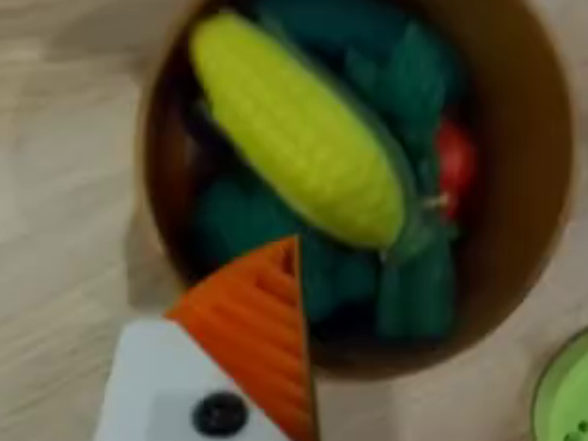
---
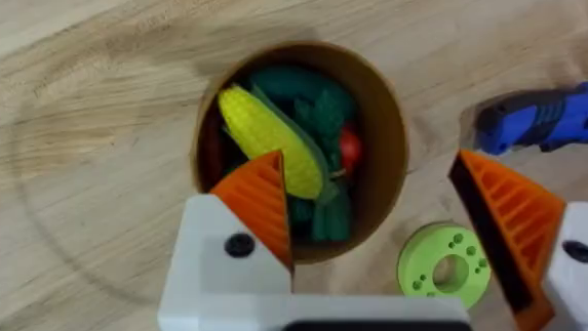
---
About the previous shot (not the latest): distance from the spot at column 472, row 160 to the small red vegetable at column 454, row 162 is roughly 1.1 cm
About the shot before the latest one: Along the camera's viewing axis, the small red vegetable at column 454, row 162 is 28.9 cm out.
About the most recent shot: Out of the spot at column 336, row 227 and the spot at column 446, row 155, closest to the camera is the spot at column 336, row 227.
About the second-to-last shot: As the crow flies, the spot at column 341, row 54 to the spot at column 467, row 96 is 6.0 cm.
